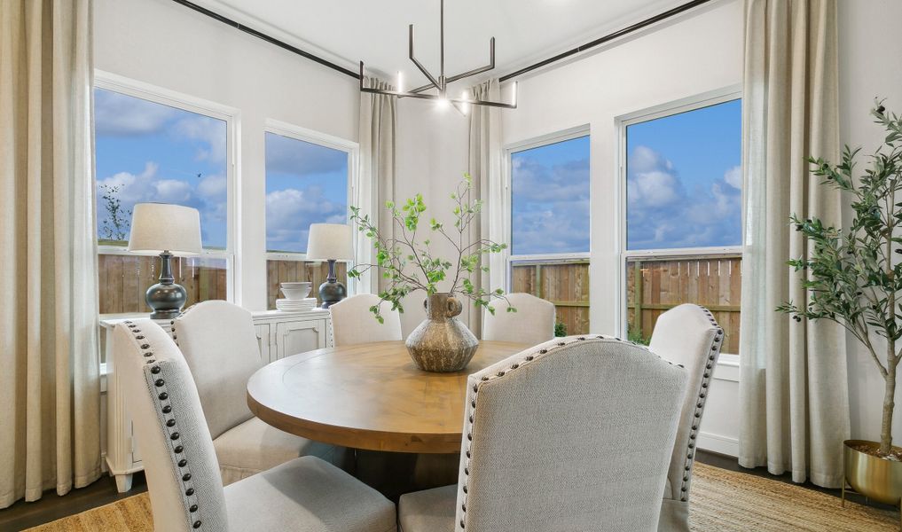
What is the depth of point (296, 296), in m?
3.281
